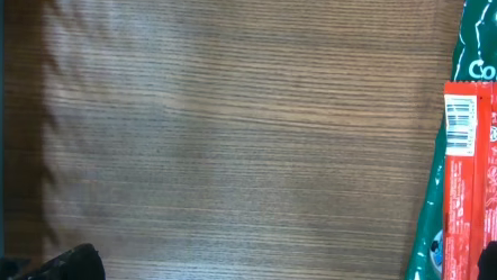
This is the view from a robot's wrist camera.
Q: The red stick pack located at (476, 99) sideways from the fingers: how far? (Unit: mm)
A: right by 96 mm
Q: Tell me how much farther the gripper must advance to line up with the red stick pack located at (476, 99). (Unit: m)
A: around 0.109 m
